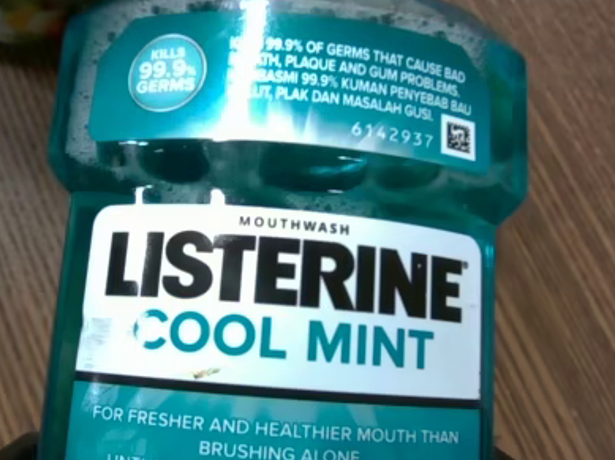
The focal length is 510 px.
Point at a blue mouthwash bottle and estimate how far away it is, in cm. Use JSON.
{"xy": [288, 128], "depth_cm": 6.6}
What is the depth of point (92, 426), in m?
0.067
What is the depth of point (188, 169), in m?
0.068
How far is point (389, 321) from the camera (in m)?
0.068
